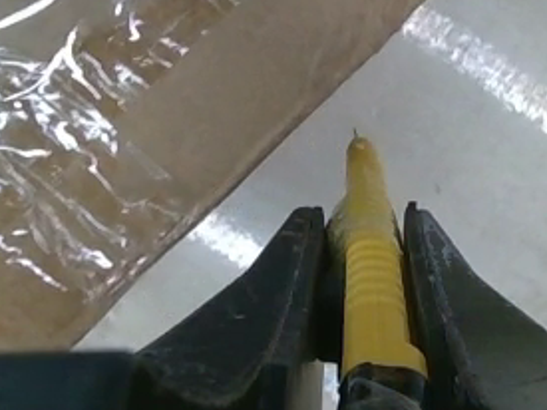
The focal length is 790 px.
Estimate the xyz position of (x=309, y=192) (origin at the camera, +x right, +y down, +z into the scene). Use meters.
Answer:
(0.017, -0.006, 0.355)

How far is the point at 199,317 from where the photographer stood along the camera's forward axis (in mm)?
97

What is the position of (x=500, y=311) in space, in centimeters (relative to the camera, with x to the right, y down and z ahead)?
(2.8, 1.3, 9.7)

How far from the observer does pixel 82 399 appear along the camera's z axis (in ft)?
0.117

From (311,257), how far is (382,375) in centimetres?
3.3

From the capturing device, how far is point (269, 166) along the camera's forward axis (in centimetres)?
35.4

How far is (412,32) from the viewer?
0.333 metres

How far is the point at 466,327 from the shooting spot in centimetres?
9.2

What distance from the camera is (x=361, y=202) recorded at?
0.456ft

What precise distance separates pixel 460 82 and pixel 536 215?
0.071 m

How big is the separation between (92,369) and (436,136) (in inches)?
12.57

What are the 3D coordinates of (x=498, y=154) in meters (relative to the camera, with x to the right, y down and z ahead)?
(0.101, -0.023, 0.343)

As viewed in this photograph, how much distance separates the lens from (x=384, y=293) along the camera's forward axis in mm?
104

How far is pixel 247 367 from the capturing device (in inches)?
3.20

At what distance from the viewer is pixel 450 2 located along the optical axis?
32.9 centimetres
